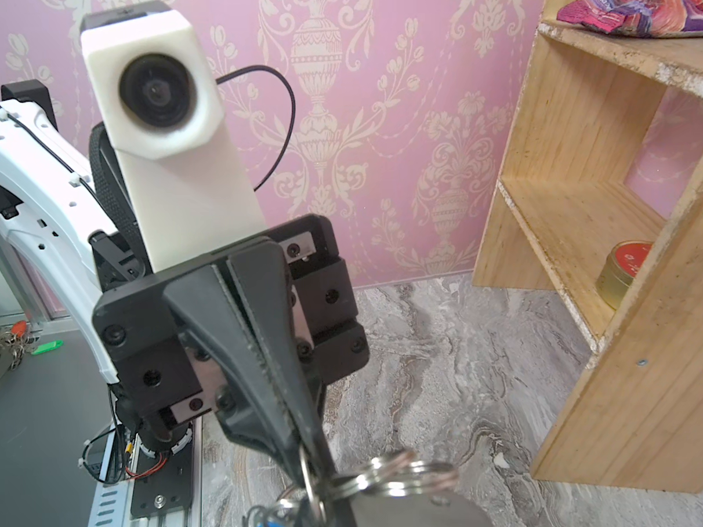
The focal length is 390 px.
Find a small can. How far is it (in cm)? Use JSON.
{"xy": [627, 254], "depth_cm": 41.8}
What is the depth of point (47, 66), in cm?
54.3
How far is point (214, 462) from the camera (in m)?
0.522
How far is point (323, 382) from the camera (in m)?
0.175
